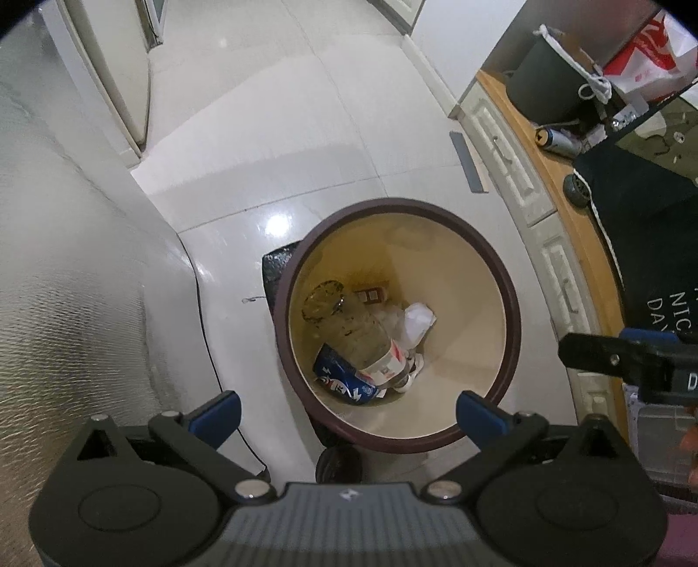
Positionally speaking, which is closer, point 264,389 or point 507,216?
point 264,389

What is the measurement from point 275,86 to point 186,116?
1.048 ft

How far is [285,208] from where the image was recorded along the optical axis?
83.1 cm

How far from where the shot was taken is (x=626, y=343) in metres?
0.11

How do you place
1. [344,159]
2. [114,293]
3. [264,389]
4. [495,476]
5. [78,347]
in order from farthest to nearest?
[344,159] > [264,389] > [114,293] > [78,347] > [495,476]

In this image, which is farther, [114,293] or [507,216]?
[507,216]

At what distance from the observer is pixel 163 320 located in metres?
0.46

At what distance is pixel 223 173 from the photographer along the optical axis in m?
0.81

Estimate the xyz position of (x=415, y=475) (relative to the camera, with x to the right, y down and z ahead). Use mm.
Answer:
(174, 412, 773)

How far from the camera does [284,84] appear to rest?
0.90 metres

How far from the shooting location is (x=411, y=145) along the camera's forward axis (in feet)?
3.05

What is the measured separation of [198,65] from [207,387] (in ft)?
3.83

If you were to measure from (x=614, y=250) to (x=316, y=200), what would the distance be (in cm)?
85.1

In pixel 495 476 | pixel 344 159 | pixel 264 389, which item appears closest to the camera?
pixel 495 476

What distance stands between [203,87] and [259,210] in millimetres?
592

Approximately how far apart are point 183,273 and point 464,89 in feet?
3.40

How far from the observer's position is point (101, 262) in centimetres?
28.0

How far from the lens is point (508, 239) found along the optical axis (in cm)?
93.4

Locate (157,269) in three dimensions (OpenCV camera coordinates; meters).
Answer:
(-0.328, -0.084, 0.485)

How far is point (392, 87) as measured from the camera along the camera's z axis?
3.163 ft

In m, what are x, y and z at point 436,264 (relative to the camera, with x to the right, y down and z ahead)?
(0.110, -0.068, 0.398)

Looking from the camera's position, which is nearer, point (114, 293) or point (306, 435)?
point (114, 293)

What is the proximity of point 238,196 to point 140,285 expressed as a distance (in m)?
0.51
